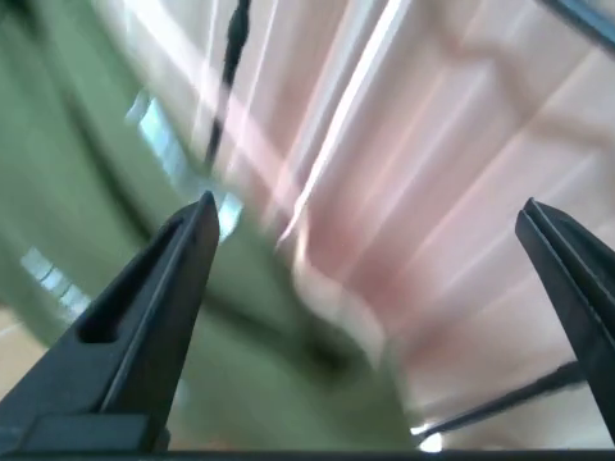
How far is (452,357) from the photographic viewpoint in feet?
3.173

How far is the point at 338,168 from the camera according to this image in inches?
33.29

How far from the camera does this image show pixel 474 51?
0.565 m

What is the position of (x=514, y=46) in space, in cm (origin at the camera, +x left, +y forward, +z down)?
(-27.5, 53.0, -24.4)

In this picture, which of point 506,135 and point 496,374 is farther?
point 496,374

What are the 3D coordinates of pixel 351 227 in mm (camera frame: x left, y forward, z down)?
(-101, 924, -7)

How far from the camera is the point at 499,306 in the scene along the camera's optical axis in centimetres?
80.2

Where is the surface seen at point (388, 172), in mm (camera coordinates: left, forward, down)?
(-155, 775, -109)

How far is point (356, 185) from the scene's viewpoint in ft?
2.768

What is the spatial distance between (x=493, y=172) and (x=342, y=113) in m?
0.286

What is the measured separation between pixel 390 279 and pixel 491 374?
32.4cm

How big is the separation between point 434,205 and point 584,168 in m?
0.251

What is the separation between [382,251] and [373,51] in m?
0.420

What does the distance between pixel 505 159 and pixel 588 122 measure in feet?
0.408

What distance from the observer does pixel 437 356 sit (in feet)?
3.273

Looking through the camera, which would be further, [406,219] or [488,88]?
[406,219]

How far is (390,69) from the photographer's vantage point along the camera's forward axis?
65.5 cm

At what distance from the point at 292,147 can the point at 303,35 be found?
0.811 ft

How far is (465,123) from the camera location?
63.4 cm

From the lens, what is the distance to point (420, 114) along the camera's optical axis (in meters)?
0.671
